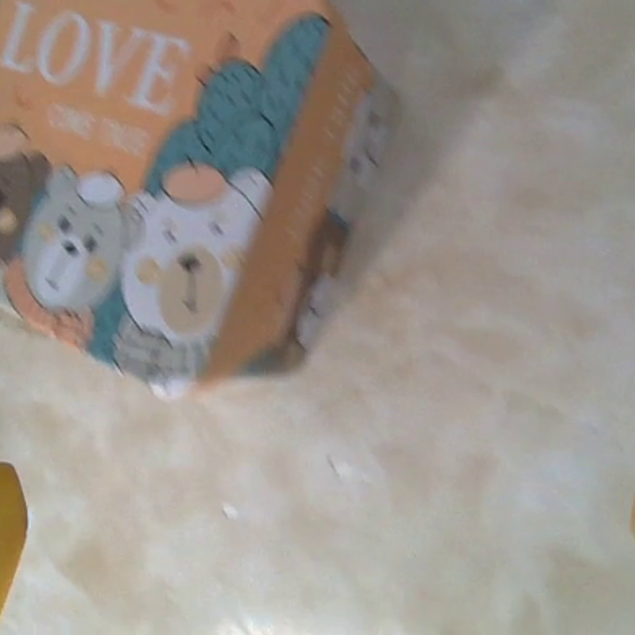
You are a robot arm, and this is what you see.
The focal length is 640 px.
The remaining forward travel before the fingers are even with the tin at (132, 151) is 5.1 inches.
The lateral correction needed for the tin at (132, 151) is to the left.
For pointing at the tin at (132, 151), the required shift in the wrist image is up.
